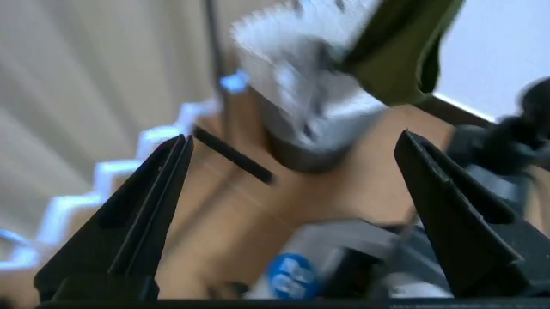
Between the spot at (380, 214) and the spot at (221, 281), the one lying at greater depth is the spot at (380, 214).
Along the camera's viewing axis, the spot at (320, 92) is 64 cm out.
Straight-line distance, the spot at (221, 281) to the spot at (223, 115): 63 cm.
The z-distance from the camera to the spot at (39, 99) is 67 cm.
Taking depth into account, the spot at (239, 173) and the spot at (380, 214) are 50 cm apart.
